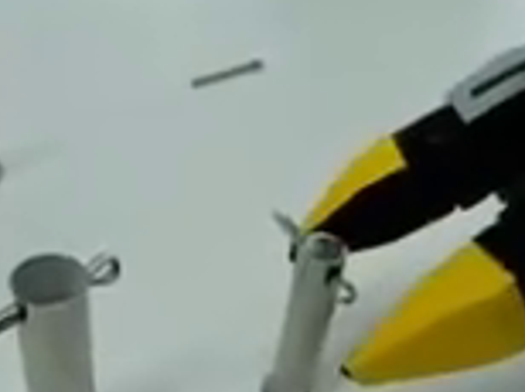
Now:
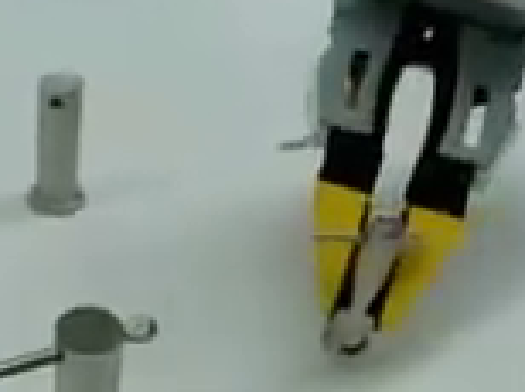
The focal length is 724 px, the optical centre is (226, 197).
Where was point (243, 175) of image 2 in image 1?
[162, 118]
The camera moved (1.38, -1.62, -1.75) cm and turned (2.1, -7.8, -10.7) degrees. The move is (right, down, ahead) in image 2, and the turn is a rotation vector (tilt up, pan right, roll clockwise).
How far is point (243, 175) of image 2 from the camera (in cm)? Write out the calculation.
Match in image 1: (162, 118)
Lens distortion: small
With the camera's turn undone = (162, 118) rotated by (-2.1, 7.8, 10.7) degrees = (273, 143)
Disparity in y = 143 - 175 = -32 px
Pixels from centre = 143 - 197 = -54 px
Depth = (focal length · move down - pixels from centre · move ahead) / disparity = (724 · (-1.62) - (-54) · (-1.75)) / (-32) = (-1172.88 - 94.5) / (-32) = -1267.38 / (-32) = 39.6 cm
